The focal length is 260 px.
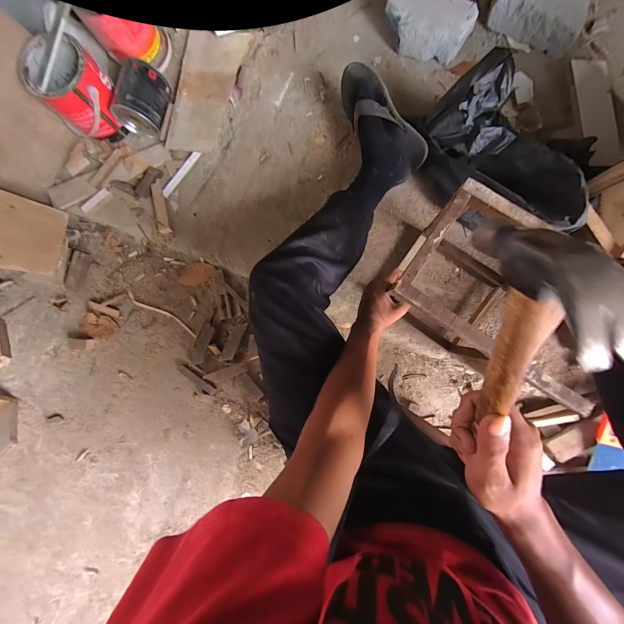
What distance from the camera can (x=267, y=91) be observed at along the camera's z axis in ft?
2.33

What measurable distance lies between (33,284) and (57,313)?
119 mm

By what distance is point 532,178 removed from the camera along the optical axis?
0.54 m

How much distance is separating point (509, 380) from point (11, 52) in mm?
1106

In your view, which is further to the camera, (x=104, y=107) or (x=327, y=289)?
(x=104, y=107)

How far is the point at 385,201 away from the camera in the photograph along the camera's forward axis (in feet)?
2.22

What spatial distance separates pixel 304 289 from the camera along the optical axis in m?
0.43

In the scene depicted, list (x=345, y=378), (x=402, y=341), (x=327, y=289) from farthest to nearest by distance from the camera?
(x=402, y=341) → (x=327, y=289) → (x=345, y=378)

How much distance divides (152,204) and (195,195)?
111mm

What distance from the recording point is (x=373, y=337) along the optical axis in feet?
1.51

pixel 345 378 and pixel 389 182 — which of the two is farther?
pixel 389 182

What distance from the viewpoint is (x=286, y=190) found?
2.296 feet

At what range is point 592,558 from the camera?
342 mm

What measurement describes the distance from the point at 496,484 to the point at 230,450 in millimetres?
654

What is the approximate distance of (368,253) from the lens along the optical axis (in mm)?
669

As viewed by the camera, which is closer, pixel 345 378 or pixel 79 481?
pixel 345 378

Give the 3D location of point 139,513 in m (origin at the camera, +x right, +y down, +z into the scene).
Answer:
(-0.467, 0.545, 0.715)

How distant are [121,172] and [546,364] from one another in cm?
118.8

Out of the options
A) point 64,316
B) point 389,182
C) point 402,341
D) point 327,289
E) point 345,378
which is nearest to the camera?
point 345,378

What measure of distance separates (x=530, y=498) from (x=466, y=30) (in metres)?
0.94

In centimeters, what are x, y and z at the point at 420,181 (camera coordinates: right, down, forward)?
(27.4, -33.2, 67.0)

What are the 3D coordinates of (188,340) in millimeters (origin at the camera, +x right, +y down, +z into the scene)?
(-342, 79, 730)

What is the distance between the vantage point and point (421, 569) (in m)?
0.25
